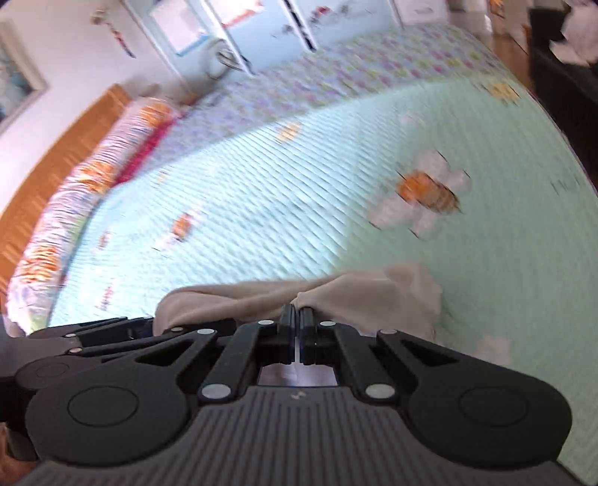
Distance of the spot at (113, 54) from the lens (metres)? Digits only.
1.541
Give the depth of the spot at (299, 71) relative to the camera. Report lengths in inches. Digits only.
41.7
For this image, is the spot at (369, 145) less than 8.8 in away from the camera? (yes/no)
No
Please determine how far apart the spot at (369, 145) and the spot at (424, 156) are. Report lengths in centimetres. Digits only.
12.8
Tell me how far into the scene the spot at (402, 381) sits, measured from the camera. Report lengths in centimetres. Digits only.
6.4
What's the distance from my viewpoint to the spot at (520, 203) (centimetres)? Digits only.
31.2
